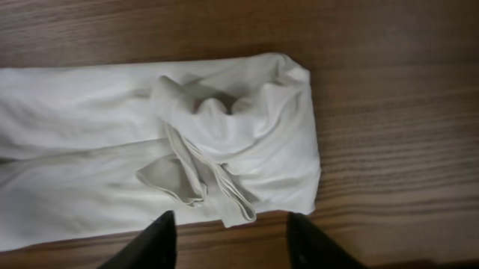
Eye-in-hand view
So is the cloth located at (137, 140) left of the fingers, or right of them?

Left.

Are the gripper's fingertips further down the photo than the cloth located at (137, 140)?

Yes.

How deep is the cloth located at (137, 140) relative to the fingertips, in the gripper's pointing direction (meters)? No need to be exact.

0.14 m.

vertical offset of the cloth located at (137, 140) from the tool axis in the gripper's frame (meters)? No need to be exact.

Down 0.03 m.

